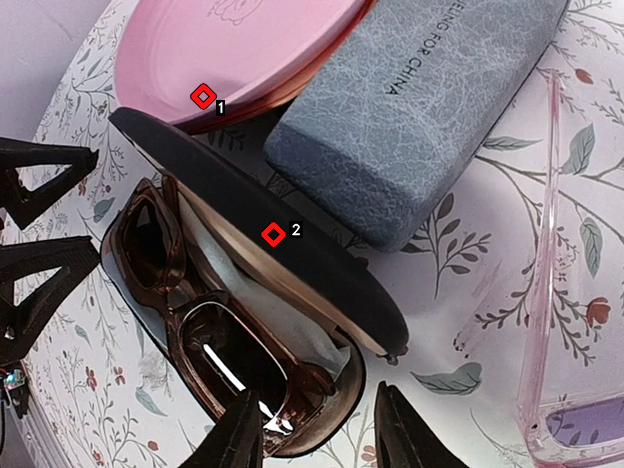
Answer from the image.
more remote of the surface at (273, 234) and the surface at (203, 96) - The surface at (203, 96).
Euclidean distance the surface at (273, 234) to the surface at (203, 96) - 13.0 cm.
